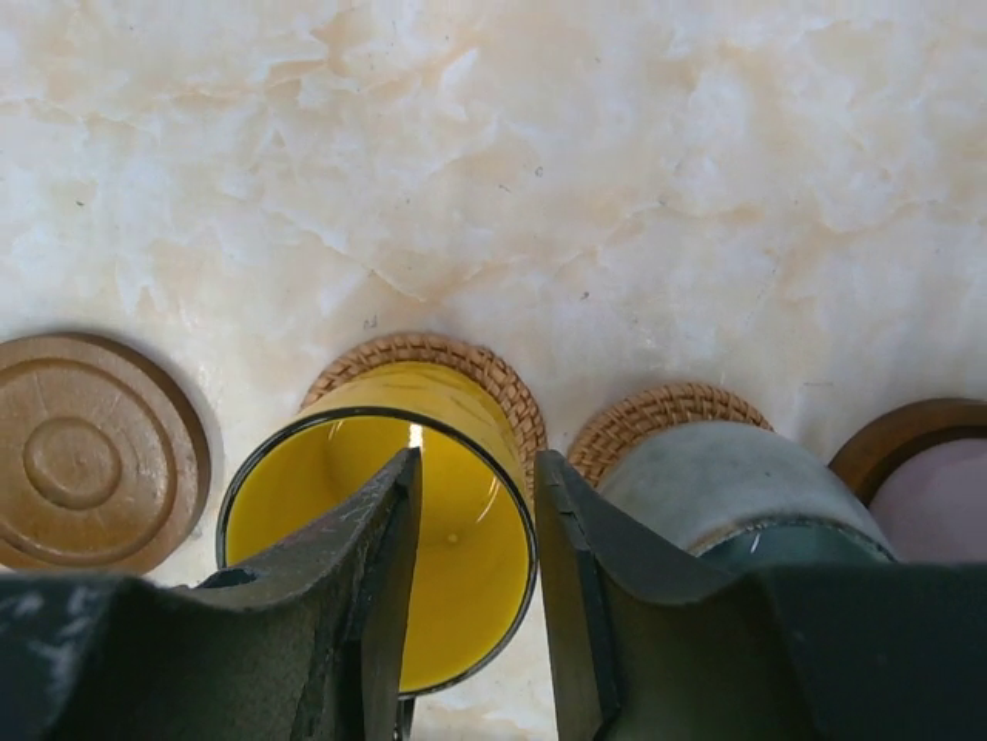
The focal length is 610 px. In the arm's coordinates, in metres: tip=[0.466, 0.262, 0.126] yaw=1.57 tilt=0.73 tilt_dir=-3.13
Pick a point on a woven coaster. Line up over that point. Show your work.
Woven coaster: pixel (440, 358)
Where the gripper would land: (479, 443)
Gap right in the image ≈ -0.018 m
Gap up in the image ≈ 0.013 m
Image right, in the arm's axes = (cos(yaw), sin(yaw)) = (cos(1.57), sin(1.57)) = (0.001, 1.000)
Image up, in the arm's axes = (-sin(yaw), cos(yaw)) = (-1.000, 0.001)
Move = gap right × image right + gap up × image up = -0.018 × (0.001, 1.000) + 0.013 × (-1.000, 0.001) = (-0.013, -0.018) m
New position = tip + move = (0.466, 0.262) + (-0.013, -0.018) = (0.453, 0.244) m
Length of the move = √((-0.013)² + (-0.018)²) = 0.022 m
Lined up before the move (within 0.02 m)? 0.022 ≥ 0.02, so no
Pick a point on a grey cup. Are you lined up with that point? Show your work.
Grey cup: pixel (725, 479)
Where the gripper would land: (479, 443)
Gap right in the image ≈ 0.071 m
Gap up in the image ≈ -0.014 m
Image right, in the arm's axes = (cos(yaw), sin(yaw)) = (cos(1.57), sin(1.57)) = (0.001, 1.000)
Image up, in the arm's axes = (-sin(yaw), cos(yaw)) = (-1.000, 0.001)
Move = gap right × image right + gap up × image up = 0.071 × (0.001, 1.000) + (-0.014) × (-1.000, 0.001) = (0.014, 0.071) m
New position = tip + move = (0.466, 0.262) + (0.014, 0.071) = (0.480, 0.333) m
Length of the move = √(0.014² + 0.071²) = 0.072 m
Lined up (within 0.02 m)? 0.072 ≥ 0.02, so no
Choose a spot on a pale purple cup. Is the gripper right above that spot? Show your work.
Pale purple cup: pixel (933, 494)
Where the gripper would land: (479, 443)
Gap right in the image ≈ 0.169 m
Gap up in the image ≈ -0.034 m
Image right, in the arm's axes = (cos(yaw), sin(yaw)) = (cos(1.57), sin(1.57)) = (0.001, 1.000)
Image up, in the arm's axes = (-sin(yaw), cos(yaw)) = (-1.000, 0.001)
Move = gap right × image right + gap up × image up = 0.169 × (0.001, 1.000) + (-0.034) × (-1.000, 0.001) = (0.034, 0.169) m
New position = tip + move = (0.466, 0.262) + (0.034, 0.169) = (0.500, 0.431) m
Length of the move = √(0.034² + 0.169²) = 0.172 m
Lined up (within 0.02 m)? 0.172 ≥ 0.02, so no
